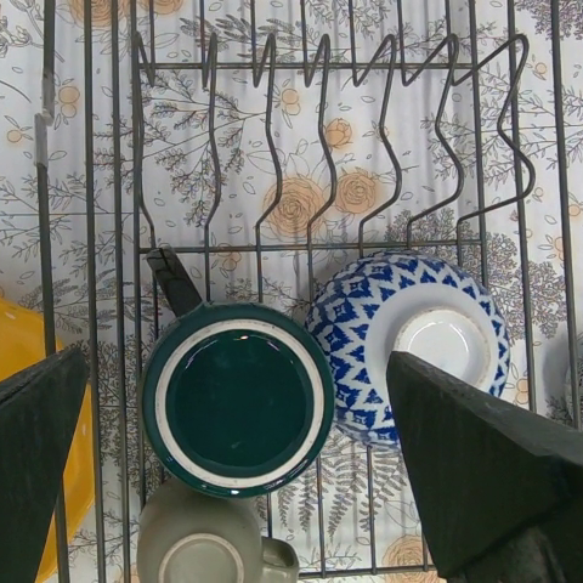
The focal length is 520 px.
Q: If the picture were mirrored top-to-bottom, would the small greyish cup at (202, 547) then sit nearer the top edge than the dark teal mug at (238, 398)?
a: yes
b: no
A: a
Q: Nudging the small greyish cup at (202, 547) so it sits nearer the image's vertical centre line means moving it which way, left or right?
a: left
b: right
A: b
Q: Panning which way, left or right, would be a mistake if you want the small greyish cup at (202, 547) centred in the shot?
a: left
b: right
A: b
